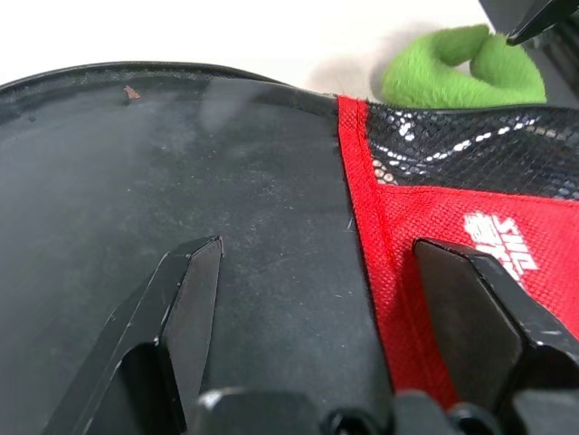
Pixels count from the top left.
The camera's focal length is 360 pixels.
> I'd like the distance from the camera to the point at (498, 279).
Somewhere near 7 cm.
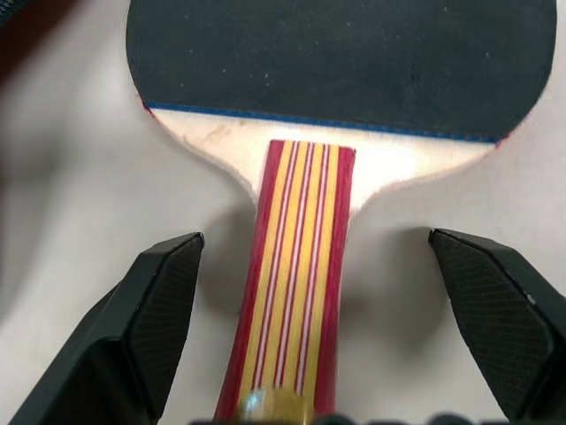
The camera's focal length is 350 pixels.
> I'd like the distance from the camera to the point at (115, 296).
Somewhere near 7 cm.
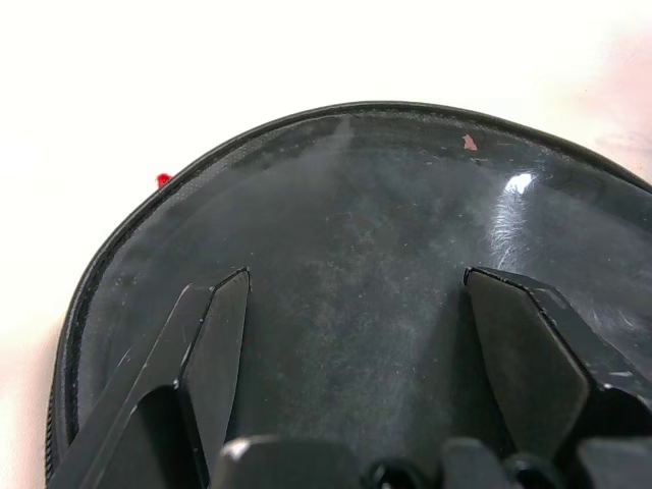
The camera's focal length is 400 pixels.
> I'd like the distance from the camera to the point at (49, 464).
Somewhere near 9 cm.
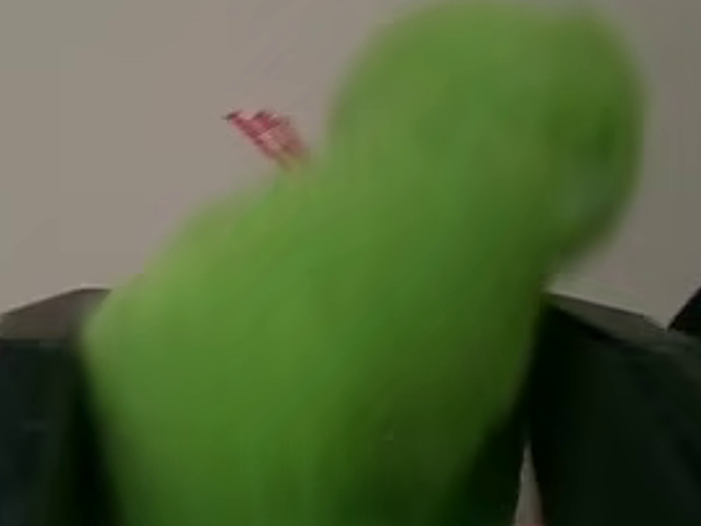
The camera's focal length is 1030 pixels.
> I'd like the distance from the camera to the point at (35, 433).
Somewhere near 7 cm.
